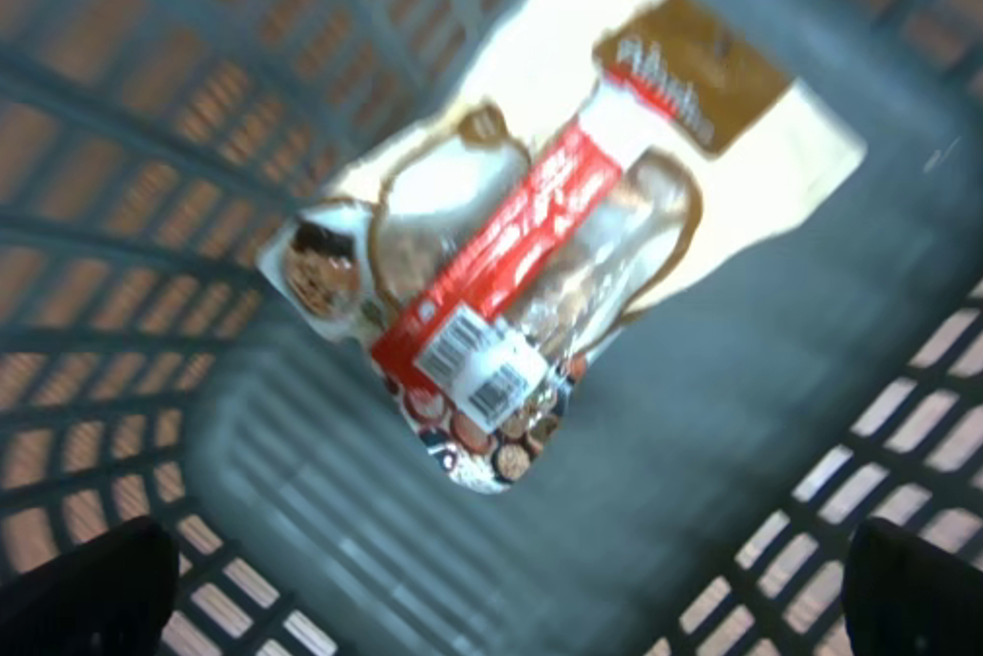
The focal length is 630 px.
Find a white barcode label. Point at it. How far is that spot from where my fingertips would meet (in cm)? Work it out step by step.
Where the fingertips would meet: at (491, 555), depth ≈ 9.5 cm
White barcode label: at (481, 361), depth ≈ 25.6 cm
Ahead = object depth − fingertip depth = 25.6 − 9.5 = 16.1 cm
Right of the fingertips ≈ -0.6 cm
Down from the fingertips ≈ -2.2 cm
Straight-line distance = √(ahead² + right² + down²) = √(16.1² + (-0.6)² + (-2.2)²) = 16.3 cm
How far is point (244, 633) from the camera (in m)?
0.256
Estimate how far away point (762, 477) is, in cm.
27.4
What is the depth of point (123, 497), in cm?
25.7
